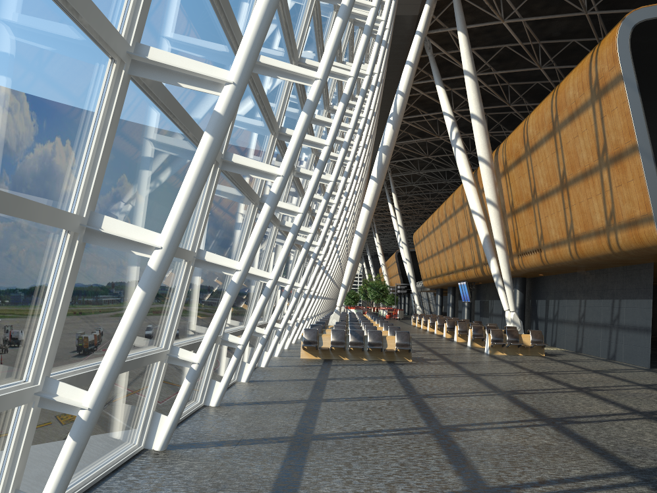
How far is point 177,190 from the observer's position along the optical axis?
5578mm

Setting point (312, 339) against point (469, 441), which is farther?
point (312, 339)

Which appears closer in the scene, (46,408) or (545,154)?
(46,408)

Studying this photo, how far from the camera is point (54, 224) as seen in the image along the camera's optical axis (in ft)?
11.1

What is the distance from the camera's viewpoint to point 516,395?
10.8 meters

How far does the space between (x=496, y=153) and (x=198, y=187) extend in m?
21.9

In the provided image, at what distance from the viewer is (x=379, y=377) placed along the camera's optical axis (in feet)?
42.1

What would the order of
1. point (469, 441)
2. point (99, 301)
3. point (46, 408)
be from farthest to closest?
point (469, 441) > point (99, 301) > point (46, 408)

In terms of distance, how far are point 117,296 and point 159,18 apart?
213 centimetres

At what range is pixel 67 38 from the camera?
3.26m

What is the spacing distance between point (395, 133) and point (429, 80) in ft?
45.9

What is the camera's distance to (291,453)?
625cm

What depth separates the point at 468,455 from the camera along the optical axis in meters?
6.36

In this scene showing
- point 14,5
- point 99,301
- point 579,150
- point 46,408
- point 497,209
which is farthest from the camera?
point 497,209

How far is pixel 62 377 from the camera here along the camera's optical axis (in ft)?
13.4

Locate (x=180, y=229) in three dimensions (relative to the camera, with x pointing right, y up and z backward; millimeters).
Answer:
(-941, 103, -3717)

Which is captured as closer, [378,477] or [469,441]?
[378,477]

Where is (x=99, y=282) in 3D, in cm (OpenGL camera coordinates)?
(-172, -27, -436)

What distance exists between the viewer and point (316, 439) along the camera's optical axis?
6942 mm

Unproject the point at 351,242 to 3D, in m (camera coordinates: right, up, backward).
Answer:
(1.53, 0.21, -38.91)

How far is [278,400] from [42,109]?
7.28 m

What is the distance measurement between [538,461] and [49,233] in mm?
5383

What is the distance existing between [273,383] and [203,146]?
8.56m
